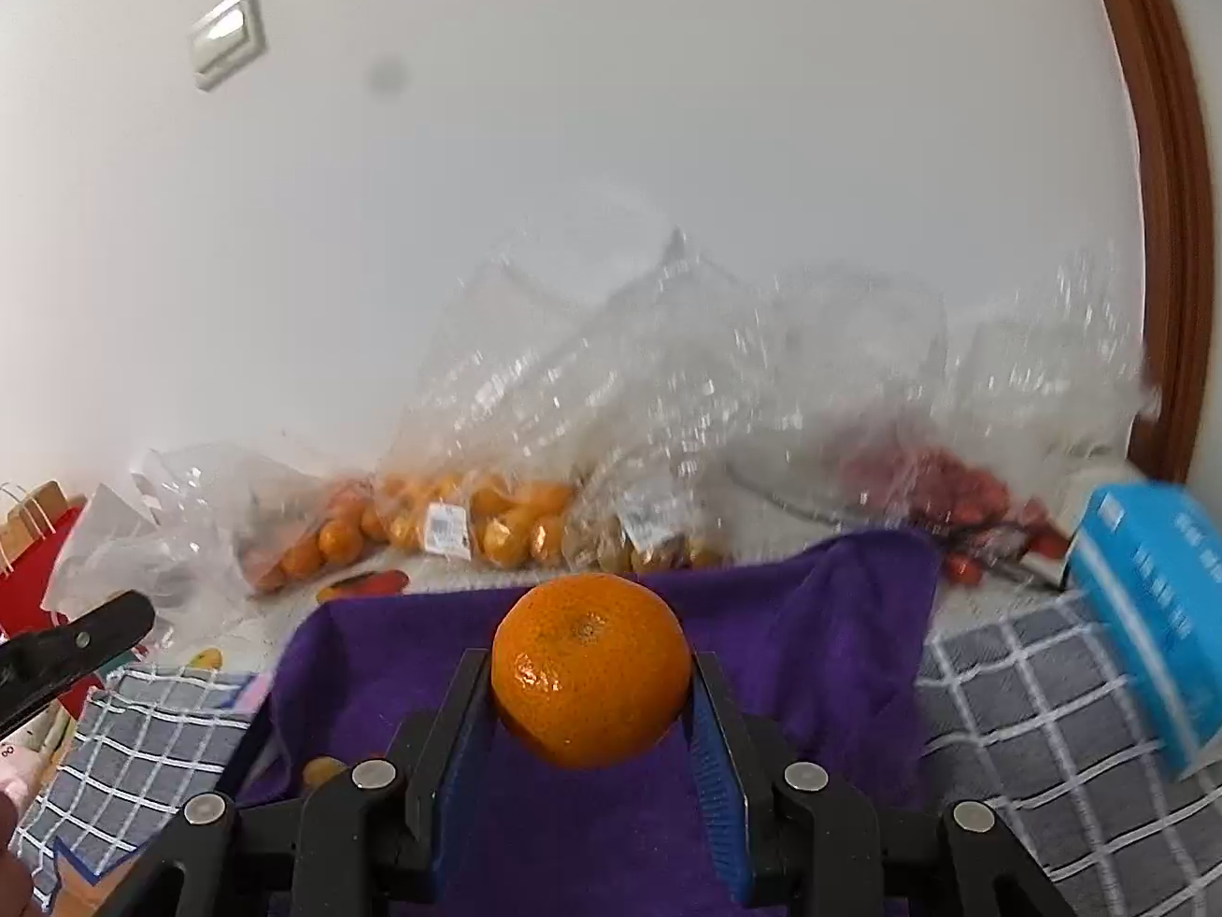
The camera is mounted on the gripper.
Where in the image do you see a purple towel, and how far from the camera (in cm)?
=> (812,630), 26.6 cm
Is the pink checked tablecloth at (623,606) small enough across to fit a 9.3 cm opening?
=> not in the image
